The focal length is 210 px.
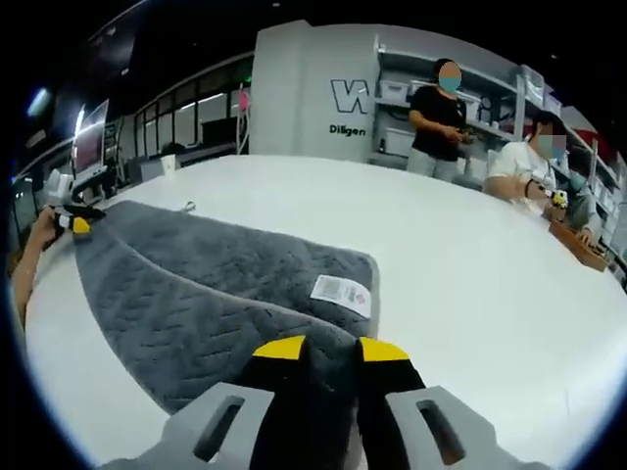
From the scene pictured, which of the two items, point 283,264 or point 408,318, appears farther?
point 283,264

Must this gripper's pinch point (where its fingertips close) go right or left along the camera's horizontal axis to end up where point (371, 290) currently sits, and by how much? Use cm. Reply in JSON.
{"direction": "right", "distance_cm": 3.4}

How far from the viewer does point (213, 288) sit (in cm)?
17.2

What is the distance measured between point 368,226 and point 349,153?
7.875 ft

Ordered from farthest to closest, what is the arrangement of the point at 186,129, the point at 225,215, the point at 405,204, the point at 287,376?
the point at 186,129 > the point at 405,204 > the point at 225,215 > the point at 287,376

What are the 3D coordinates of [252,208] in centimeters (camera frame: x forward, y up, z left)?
(35.2, 6.3, 12.8)

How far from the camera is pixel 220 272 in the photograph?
192 millimetres

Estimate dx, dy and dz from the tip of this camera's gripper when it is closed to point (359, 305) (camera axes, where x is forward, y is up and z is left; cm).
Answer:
(3.9, 0.4, -1.8)

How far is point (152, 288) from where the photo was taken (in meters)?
0.157

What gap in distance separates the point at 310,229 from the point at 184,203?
0.999ft

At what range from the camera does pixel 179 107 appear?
10.082 ft

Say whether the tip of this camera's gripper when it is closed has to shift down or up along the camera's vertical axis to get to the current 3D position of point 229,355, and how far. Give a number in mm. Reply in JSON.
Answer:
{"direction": "down", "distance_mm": 21}

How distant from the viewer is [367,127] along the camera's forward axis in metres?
2.198

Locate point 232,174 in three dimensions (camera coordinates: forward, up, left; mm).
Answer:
(606, 225, 298)

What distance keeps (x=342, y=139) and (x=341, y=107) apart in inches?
17.10

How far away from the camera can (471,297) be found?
180mm

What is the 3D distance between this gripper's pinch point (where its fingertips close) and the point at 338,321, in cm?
2.2

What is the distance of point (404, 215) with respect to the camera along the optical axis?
365 millimetres

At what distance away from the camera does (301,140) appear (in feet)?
8.146

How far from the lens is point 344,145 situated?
2.392m

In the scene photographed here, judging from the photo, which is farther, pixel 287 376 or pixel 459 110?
pixel 459 110

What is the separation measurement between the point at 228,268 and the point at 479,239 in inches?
15.80

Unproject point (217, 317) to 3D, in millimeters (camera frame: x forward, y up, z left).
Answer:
(143, -60, 86)

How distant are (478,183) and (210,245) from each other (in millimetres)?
2298

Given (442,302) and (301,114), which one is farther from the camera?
(301,114)

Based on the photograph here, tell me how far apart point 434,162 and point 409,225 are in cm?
114.7

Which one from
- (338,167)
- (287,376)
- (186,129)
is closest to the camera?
(287,376)
